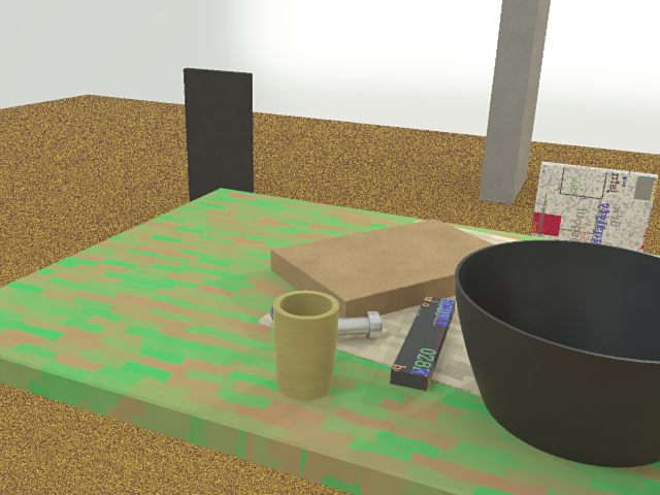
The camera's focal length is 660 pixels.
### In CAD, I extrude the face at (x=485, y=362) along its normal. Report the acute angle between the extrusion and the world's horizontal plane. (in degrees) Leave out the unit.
17

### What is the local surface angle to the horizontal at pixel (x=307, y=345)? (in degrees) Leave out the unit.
88

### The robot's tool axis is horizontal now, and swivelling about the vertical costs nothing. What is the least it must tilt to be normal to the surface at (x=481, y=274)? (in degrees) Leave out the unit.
12

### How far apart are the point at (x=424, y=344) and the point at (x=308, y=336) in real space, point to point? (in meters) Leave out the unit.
0.13

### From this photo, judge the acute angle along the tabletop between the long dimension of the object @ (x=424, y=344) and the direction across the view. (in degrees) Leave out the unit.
72

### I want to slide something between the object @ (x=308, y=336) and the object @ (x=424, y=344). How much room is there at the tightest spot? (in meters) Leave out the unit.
0.05

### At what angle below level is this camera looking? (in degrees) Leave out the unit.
21

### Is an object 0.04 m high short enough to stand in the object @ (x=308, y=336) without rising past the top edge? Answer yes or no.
yes

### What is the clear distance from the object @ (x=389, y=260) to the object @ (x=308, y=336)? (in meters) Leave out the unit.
0.08

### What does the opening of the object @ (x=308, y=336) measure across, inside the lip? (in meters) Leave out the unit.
0.04

